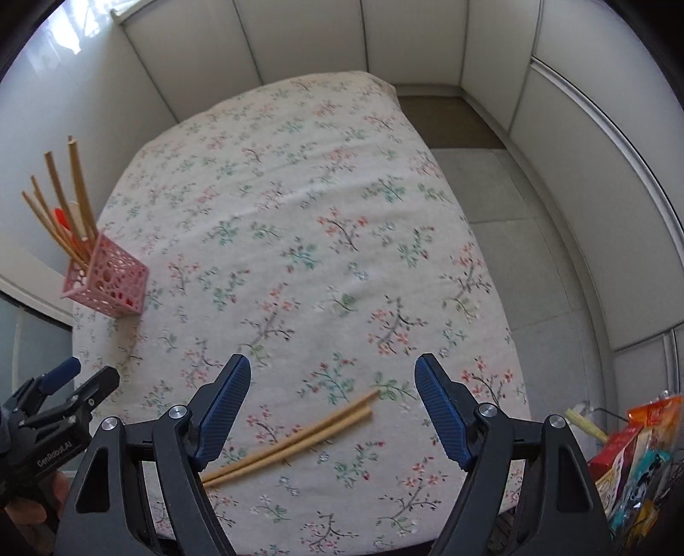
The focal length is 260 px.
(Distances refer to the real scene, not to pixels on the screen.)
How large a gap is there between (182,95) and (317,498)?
1230 millimetres

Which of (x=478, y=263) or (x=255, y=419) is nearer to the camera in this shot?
(x=255, y=419)

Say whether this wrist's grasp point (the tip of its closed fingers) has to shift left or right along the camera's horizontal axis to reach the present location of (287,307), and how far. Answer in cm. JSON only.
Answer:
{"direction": "left", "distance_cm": 4.7}

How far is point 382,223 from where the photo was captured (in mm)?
274

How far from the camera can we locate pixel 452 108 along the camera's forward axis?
83.1 cm

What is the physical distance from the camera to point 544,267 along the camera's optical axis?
0.546 meters

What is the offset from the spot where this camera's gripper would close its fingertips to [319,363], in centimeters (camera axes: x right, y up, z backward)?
(-1.5, -3.0, -10.2)

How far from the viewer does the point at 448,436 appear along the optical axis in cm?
7.3

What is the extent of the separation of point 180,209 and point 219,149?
0.440 feet

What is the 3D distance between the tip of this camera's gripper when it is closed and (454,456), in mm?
76

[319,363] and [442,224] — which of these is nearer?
[319,363]

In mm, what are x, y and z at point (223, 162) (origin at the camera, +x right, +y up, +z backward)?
(-180, 205, -363)

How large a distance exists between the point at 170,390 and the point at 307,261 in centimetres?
21.2

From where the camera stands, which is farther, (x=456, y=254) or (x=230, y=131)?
(x=230, y=131)

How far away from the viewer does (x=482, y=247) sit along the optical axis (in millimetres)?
595

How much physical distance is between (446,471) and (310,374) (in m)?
0.159

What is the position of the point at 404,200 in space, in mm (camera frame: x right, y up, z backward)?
(79, 101, -280)

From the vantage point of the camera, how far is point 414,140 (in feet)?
1.066

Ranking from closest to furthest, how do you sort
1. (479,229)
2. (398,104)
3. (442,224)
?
(442,224), (398,104), (479,229)

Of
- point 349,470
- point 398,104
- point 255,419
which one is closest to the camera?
point 349,470

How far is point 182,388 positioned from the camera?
0.235 metres

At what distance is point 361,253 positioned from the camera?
0.867ft

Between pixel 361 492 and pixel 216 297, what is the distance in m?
0.247

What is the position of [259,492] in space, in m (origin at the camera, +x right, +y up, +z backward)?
(-0.072, -0.196, -0.189)

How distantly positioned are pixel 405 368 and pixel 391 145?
0.289 metres

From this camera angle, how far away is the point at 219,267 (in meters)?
0.282

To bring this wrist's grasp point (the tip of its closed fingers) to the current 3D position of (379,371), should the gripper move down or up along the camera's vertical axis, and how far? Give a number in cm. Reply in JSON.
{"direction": "down", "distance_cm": 3.6}
